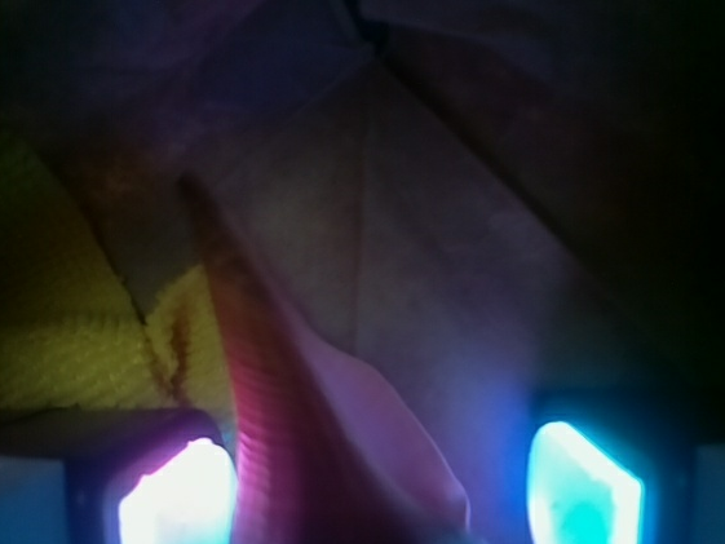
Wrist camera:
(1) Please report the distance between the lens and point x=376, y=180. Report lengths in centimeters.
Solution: The depth is 7.7 centimeters.
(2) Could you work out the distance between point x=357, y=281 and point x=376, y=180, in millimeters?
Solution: Somewhere around 18 millimeters.
